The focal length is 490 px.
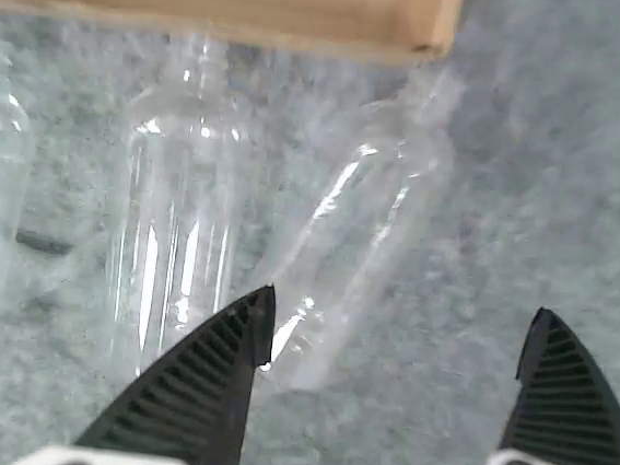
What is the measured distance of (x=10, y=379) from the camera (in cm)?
20.7

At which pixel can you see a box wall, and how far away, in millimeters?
(240,8), 169 millimeters

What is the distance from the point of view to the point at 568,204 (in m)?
0.186

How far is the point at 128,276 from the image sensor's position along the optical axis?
0.638 feet

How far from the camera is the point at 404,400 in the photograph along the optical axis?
0.208m

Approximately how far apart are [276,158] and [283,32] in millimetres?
43

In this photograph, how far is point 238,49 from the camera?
0.567 ft

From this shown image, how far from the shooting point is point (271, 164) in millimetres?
183

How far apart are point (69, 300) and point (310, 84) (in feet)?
0.410

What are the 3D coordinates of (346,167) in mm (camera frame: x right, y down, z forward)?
(13, -24, 183)

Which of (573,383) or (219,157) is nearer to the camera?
(573,383)

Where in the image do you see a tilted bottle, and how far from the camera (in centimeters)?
[364, 237], 19.0 centimeters

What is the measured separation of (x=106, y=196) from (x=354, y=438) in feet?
0.463

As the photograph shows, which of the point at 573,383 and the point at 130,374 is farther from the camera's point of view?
the point at 130,374

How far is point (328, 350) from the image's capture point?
7.94 inches

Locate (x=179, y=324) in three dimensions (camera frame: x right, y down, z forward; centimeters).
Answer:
(-5.2, 3.7, 19.9)

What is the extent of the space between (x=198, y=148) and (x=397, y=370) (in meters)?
0.119

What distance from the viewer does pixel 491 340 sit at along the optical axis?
20.1 cm
